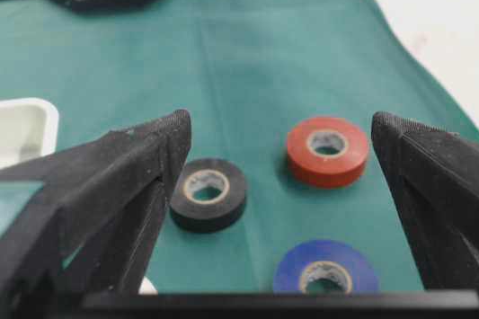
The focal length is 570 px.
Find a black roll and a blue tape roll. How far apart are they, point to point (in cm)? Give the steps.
Black roll: at (214, 215), depth ≈ 45.0 cm
Blue tape roll: at (316, 260), depth ≈ 42.1 cm
Gap in the image plane ≈ 8.3 cm
Depth gap = 45.0 - 42.1 = 2.9 cm
Distance = √(gap in the image plane² + depth gap²) = √(8.3² + 2.9²) = 8.8 cm
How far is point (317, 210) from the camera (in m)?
0.479
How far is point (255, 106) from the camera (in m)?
0.581
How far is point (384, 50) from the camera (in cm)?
66.3
